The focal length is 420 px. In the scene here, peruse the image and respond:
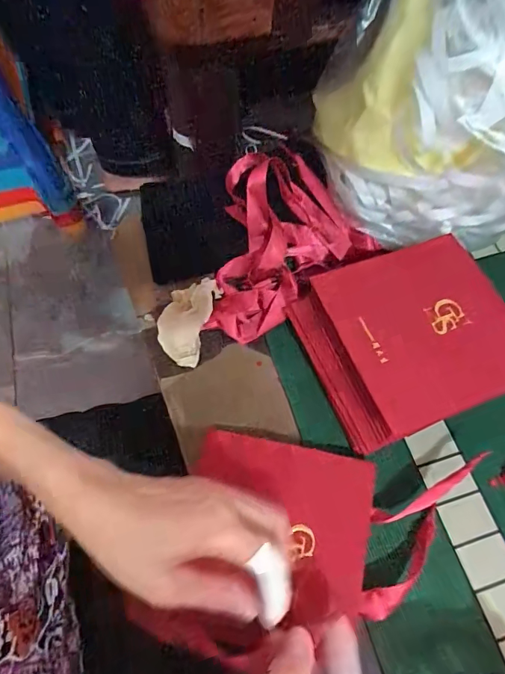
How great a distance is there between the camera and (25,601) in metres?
0.38

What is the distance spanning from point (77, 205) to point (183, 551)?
99.0 cm

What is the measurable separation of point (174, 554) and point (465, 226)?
351 millimetres

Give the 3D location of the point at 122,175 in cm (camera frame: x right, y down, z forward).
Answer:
(-32.5, -40.2, 105.4)

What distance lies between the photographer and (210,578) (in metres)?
0.25

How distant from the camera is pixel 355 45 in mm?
340

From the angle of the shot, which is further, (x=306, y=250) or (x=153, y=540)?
(x=306, y=250)

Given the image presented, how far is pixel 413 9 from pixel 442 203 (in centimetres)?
14.4

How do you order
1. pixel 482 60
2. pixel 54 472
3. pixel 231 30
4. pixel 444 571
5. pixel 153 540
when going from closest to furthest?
pixel 153 540 → pixel 54 472 → pixel 482 60 → pixel 444 571 → pixel 231 30

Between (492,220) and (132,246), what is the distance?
0.94 m

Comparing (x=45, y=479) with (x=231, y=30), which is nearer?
(x=45, y=479)

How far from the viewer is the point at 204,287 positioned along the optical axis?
0.40 metres

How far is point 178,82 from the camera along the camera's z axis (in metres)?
0.61

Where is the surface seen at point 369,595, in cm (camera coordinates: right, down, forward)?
(8.2, 18.1, 29.6)

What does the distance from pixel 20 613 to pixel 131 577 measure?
213mm

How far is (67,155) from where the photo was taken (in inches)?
44.35

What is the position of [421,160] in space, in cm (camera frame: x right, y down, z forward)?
(13.9, -14.5, 34.6)

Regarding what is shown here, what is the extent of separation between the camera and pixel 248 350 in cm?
39.8

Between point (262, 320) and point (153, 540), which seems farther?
point (262, 320)

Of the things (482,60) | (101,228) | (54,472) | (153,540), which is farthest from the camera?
(101,228)

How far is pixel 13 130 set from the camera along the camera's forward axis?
0.91m

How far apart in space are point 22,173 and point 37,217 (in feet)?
0.46

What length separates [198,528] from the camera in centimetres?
24.5
